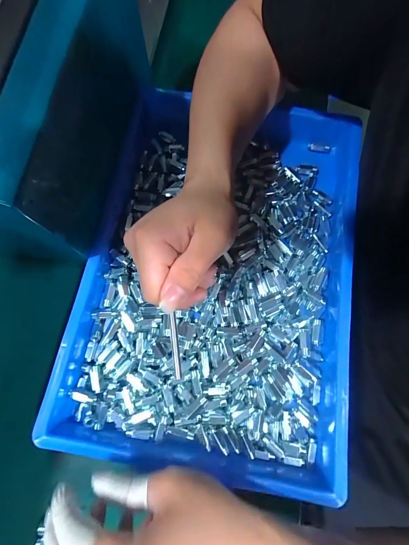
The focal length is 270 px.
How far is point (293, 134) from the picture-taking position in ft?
1.176

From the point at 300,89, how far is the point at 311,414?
364 millimetres

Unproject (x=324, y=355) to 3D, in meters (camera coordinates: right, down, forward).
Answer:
(0.134, 0.093, 0.299)

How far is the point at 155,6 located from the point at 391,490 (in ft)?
2.617

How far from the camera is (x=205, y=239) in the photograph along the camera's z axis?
0.620ft

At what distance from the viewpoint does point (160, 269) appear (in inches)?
7.56

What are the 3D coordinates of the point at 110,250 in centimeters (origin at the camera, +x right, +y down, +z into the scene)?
(-11.1, -2.6, 31.6)

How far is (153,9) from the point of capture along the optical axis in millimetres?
429

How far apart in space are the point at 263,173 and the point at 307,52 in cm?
12.7

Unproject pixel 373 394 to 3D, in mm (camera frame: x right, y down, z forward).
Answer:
(255, 184, 405)

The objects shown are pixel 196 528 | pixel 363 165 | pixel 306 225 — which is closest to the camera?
pixel 196 528

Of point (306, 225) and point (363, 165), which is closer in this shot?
point (363, 165)

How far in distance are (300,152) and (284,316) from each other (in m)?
0.229

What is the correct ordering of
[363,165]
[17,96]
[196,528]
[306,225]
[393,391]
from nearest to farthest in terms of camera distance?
[196,528]
[17,96]
[363,165]
[306,225]
[393,391]

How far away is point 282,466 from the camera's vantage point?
0.888 feet

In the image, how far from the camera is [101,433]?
269 millimetres

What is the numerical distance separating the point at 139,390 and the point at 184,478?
10.3 centimetres

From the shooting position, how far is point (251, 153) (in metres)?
0.356

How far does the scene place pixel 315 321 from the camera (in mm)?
300

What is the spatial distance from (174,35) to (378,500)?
2.517ft

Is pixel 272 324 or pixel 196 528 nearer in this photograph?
pixel 196 528

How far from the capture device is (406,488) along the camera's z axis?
1.220 feet

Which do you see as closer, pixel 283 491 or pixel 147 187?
pixel 283 491
